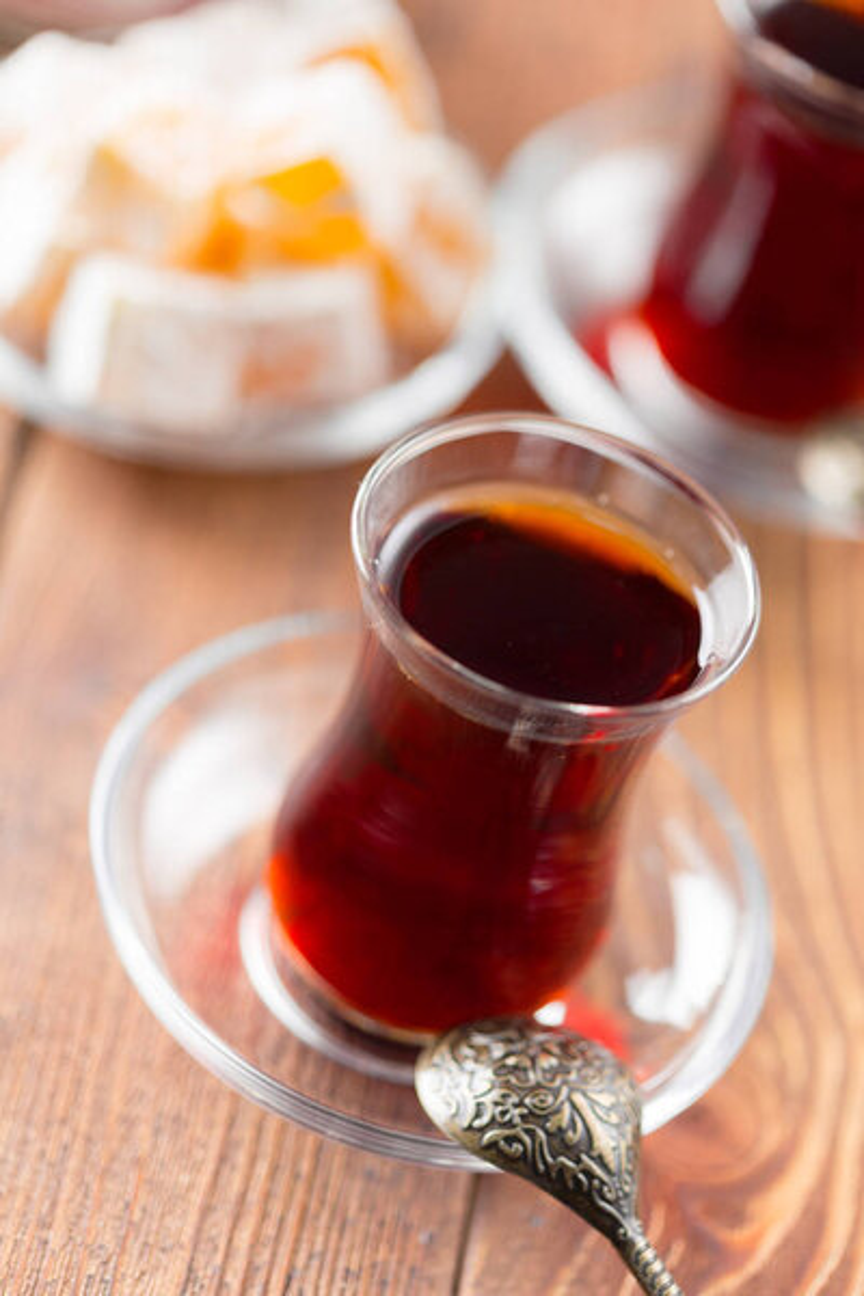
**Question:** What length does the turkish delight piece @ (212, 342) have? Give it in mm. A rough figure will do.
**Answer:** About 58 millimetres.

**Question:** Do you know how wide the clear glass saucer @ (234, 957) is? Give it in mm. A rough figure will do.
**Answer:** About 104 millimetres.

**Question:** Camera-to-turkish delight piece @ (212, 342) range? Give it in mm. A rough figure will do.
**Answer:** About 453 millimetres.

